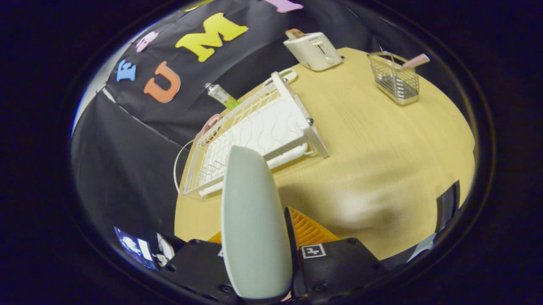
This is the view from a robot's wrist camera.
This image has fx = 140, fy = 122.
What is the distance between the spot at pixel 362,215 and the spot at pixel 253,85, measured point to point in cm? Roughly is fine. Number only.
81
How far is the spot at pixel 215,61 from where the picture was taken in cm? Roughly is fine. Number only.
51
Which one's further back, the spot at pixel 247,55 or the spot at pixel 382,100?
spot at pixel 247,55
distance from the spot at pixel 384,200 to the spot at pixel 215,61 in cm? Roughly is fine. Number only.
89
Now find how far the spot at pixel 247,55 is from the spot at pixel 380,140. Answer in cm. Roughly is fine. Number only.
74
In this picture, how far from the camera is the spot at pixel 253,85 in cm? Roughly is fine. Number only.
68
What's the z-distance of the spot at pixel 380,140 from the camera in cm? Roughly is fine. Number only.
16
